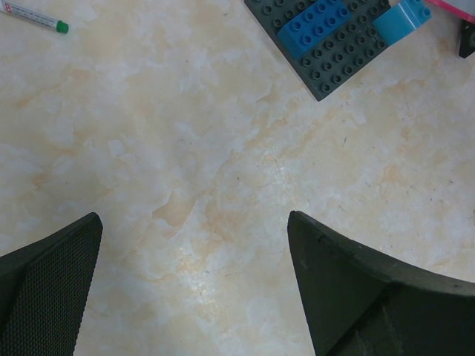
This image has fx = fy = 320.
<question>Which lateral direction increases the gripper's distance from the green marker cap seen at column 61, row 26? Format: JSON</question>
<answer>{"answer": "right"}</answer>
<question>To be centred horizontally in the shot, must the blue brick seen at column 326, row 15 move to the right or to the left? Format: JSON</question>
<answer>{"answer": "left"}</answer>
